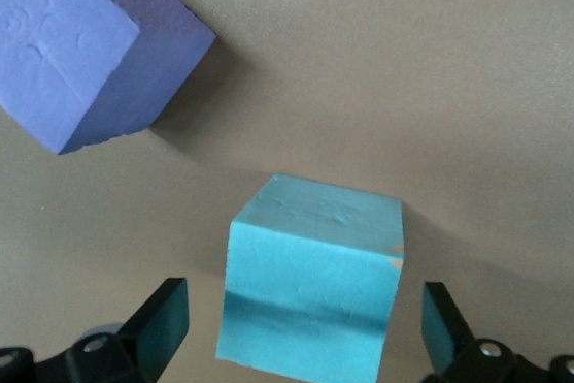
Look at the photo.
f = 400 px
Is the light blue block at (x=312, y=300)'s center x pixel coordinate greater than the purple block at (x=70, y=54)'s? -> yes
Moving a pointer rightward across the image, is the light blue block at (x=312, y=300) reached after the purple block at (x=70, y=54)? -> yes
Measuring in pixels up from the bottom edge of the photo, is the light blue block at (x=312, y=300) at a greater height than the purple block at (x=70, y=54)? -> no
